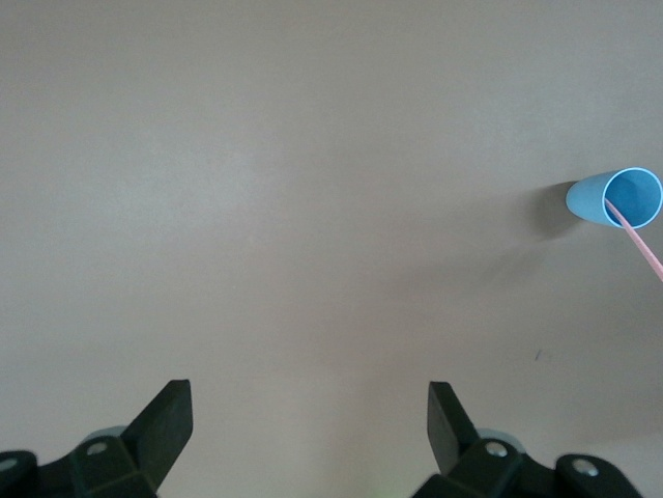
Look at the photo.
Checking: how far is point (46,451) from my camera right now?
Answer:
0.663 m
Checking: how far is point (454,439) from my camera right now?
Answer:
0.116 m
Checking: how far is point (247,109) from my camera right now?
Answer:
0.586 m
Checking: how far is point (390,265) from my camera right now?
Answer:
0.619 m
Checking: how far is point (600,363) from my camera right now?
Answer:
0.642 m
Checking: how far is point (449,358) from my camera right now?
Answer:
0.641 m
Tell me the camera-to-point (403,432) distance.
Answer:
0.659 m
